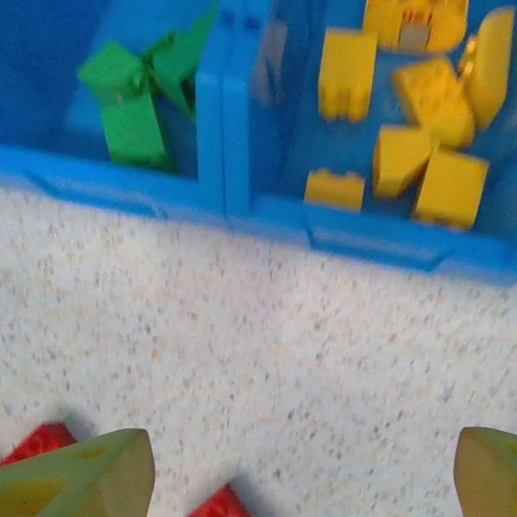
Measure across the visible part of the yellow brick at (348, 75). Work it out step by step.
Real size ≈ 3.0 cm
Edges: (321, 72), (372, 78)
Apparent size = sqrt((372 - 321)^2 + (78 - 72)^2) = 51 px
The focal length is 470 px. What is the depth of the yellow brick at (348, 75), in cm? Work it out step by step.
Distance = focal length * real size / apparent size = 470 * 3.0 / 51 = 27.6 cm
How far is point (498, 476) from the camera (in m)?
0.075
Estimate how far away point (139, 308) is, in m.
0.282
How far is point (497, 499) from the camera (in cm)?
7.6
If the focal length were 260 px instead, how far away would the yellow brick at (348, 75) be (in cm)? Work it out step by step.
Distance = focal length * real size / apparent size = 260 * 3.0 / 51 = 15.3 cm
